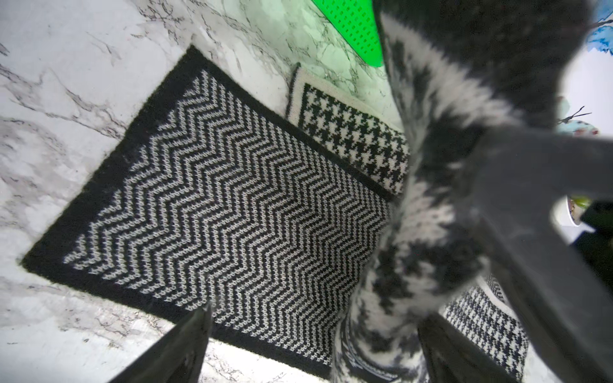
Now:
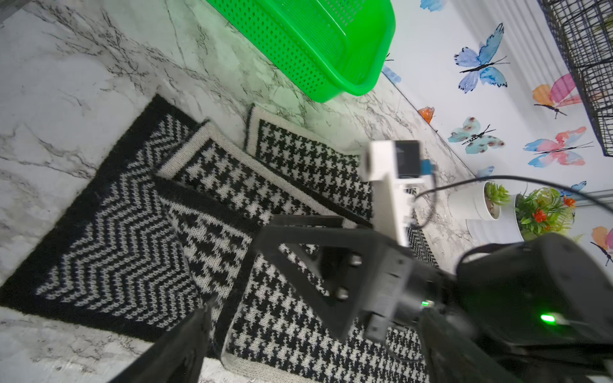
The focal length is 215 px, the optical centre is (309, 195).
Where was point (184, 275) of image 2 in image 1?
[215, 256]
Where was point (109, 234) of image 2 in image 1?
[137, 204]
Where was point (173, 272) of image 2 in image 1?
[203, 251]
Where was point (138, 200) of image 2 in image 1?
[169, 168]
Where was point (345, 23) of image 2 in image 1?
out of view
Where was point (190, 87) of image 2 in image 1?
[229, 39]
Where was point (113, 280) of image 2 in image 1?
[141, 255]
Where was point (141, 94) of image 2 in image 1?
[176, 44]
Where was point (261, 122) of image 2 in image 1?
[307, 86]
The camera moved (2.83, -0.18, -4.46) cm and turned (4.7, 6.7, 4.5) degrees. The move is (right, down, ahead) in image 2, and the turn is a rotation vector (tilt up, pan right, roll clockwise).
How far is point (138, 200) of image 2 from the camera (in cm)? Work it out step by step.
Same point in image 1: (169, 168)
Lens distortion: small
Without the rotation = (169, 168) rotated by (-4.7, -6.7, -4.5) degrees = (130, 197)
Parallax in x = 130 − 138 = -8 px, too small to triangulate
Depth by eye ≈ 23.7 cm
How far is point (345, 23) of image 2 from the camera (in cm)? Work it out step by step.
Same point in image 1: out of view, so can't triangulate
Depth by eye ≈ 44.5 cm
